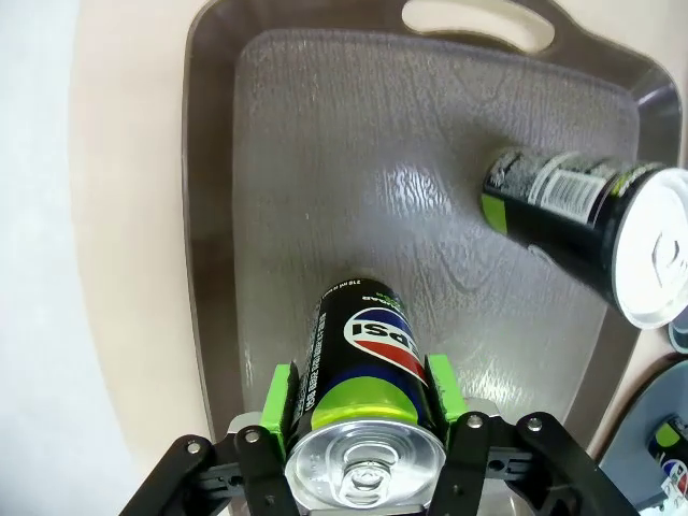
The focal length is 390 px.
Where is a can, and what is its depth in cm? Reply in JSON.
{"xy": [367, 450], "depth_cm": 9.9}
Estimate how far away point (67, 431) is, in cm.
25.9
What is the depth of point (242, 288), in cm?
21.5
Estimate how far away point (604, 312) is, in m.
0.237
